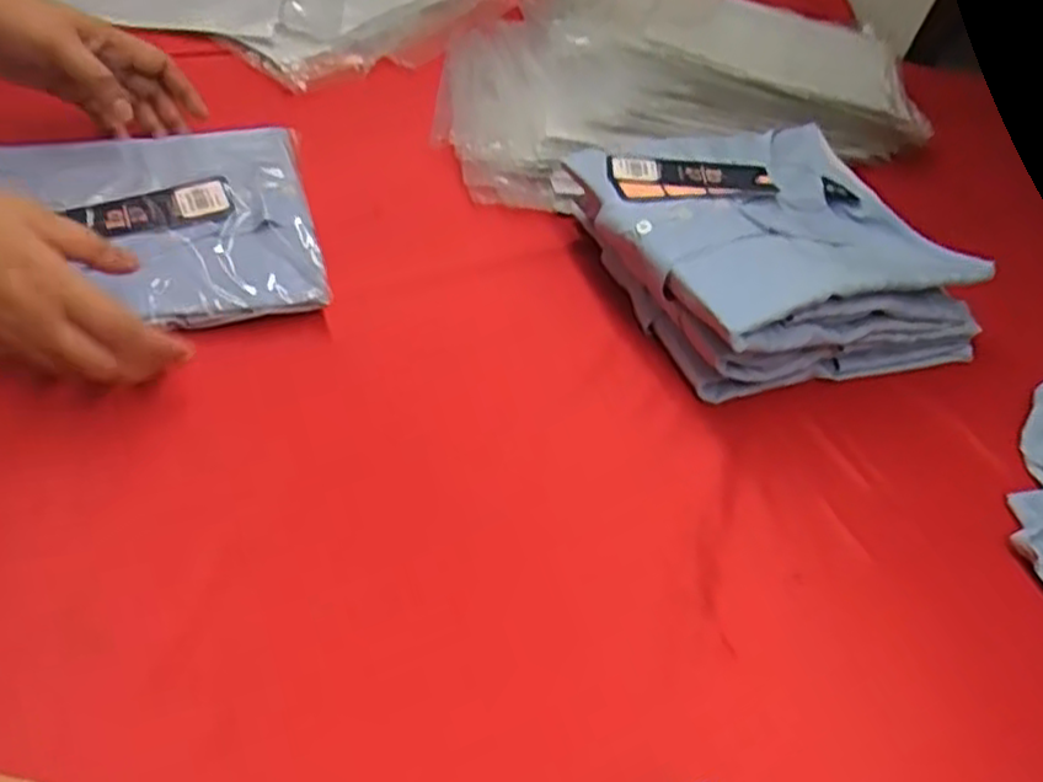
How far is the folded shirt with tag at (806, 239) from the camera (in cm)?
62.8
